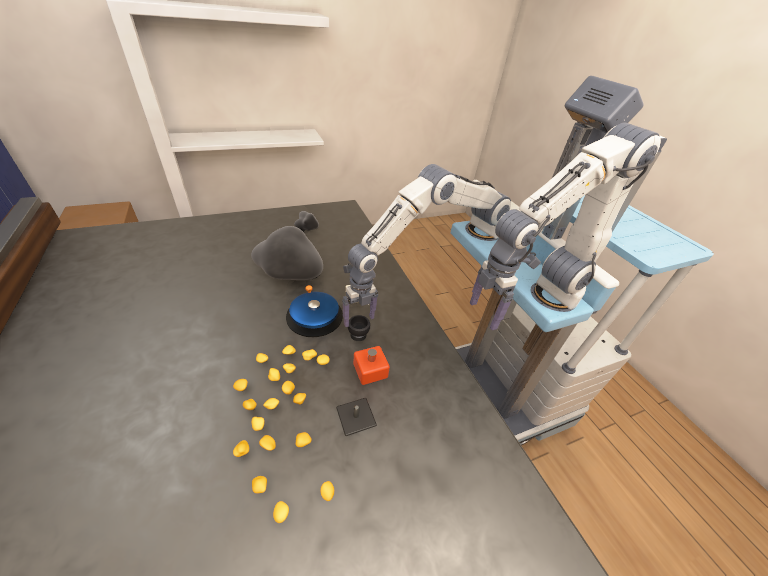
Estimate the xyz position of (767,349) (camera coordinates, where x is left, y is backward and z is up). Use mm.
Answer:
(-1784, -1599, -286)

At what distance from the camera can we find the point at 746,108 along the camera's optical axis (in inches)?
59.78

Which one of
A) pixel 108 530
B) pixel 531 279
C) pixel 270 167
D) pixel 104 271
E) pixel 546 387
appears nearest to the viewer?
pixel 108 530

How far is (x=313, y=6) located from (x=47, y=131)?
1.72 metres

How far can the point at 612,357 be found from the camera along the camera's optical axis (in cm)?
144.0

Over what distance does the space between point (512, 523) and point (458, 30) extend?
292.4 cm

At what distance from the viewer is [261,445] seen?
854mm

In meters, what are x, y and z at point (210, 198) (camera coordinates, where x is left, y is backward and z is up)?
(1.297, -2.571, 0.669)

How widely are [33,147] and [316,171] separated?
1.68 meters

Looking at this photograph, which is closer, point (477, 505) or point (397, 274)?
point (477, 505)

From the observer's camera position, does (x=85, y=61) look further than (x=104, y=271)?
Yes

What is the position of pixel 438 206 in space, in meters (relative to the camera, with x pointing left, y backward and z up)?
(-0.544, -3.431, 0.813)

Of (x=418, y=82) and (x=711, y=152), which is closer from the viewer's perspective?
(x=711, y=152)

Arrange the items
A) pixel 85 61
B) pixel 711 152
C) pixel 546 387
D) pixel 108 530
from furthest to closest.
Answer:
pixel 85 61, pixel 711 152, pixel 546 387, pixel 108 530

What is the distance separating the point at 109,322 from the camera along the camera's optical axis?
3.687 ft

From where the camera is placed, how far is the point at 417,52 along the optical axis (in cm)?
245.6

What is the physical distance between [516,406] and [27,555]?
1.58 meters

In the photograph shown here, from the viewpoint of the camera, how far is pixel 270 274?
1.30 metres

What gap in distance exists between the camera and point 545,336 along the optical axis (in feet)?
4.21

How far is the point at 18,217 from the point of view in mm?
1296

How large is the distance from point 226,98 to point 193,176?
0.59 metres

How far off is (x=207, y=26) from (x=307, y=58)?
22.77 inches

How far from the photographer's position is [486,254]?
115.7 centimetres
